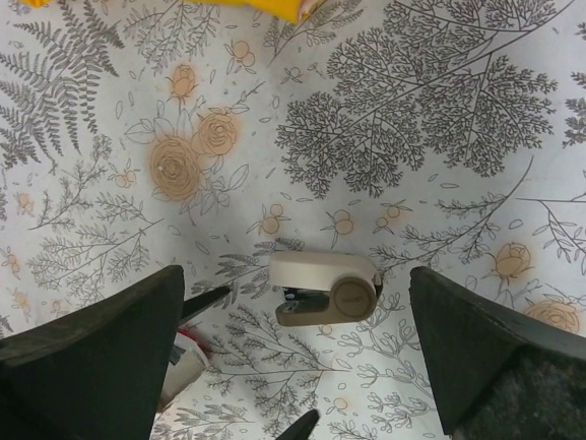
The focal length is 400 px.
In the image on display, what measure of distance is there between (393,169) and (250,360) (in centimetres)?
16.7

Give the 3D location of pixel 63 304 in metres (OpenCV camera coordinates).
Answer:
(-0.196, 0.072, 0.338)

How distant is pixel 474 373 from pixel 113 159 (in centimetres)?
27.0

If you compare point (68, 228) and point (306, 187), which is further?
point (68, 228)

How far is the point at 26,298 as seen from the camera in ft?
1.157

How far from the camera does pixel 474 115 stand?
200mm

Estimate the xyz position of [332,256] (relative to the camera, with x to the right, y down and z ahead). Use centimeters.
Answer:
(2.3, 2.2, 23.5)

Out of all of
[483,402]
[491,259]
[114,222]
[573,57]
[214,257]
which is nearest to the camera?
[483,402]

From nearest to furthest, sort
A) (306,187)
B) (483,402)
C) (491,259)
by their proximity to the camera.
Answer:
(483,402)
(491,259)
(306,187)

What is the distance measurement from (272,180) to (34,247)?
0.229 m

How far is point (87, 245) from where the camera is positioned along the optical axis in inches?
12.31

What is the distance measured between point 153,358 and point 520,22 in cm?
21.1

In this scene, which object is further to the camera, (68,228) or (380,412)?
(68,228)

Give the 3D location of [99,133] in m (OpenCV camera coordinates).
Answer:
(-0.139, -0.062, 0.285)

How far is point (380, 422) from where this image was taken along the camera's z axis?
0.845ft

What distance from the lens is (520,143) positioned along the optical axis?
196 millimetres

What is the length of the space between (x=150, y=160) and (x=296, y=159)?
106 millimetres

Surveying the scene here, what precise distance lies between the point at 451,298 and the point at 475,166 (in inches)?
4.77

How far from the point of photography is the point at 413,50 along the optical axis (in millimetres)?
203

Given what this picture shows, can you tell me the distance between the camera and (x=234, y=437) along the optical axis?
0.305 m

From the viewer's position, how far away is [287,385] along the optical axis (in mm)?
276

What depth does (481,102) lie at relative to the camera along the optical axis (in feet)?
0.649

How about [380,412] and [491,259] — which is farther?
[380,412]
